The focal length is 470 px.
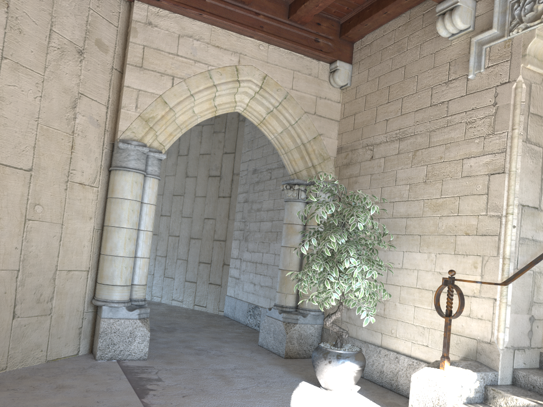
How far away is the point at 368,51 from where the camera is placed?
4.50m

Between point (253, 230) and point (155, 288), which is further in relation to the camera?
point (155, 288)

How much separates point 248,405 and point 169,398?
1.63ft

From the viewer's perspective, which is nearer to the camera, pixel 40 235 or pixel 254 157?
pixel 40 235

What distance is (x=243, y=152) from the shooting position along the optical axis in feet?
23.0

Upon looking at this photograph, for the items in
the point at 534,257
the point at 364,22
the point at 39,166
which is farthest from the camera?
the point at 364,22

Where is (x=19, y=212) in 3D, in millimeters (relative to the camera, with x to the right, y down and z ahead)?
(-1699, -85, 3166)

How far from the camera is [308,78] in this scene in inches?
183

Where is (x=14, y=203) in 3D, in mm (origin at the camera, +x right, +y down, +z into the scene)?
(-1710, -147, 3121)

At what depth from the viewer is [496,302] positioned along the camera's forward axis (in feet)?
9.70

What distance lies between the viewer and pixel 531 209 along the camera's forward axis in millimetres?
3035

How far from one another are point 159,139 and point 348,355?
2403mm

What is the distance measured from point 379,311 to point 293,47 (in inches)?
101

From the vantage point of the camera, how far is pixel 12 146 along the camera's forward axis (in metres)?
3.08

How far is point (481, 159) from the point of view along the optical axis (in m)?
3.19

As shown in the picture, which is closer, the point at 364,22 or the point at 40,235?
the point at 40,235

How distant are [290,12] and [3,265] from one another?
10.5ft

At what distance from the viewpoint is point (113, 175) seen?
12.5 ft

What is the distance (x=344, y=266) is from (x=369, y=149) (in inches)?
61.0

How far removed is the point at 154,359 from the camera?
12.7 ft

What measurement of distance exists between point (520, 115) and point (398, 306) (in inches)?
64.4

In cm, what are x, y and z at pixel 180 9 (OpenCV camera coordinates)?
(-77, -183, 397)

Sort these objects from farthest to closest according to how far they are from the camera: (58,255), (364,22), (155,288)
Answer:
(155,288)
(364,22)
(58,255)
